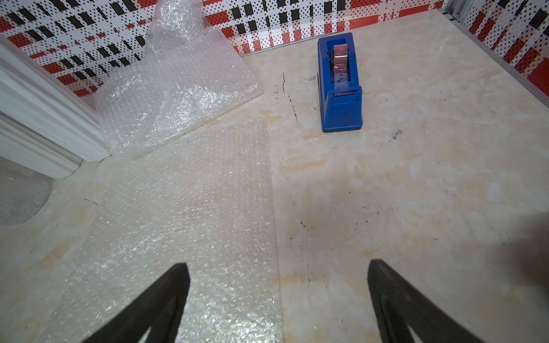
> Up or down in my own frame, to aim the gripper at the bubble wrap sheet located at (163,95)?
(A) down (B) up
(B)
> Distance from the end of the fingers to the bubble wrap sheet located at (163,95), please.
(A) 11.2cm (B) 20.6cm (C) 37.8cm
(C)
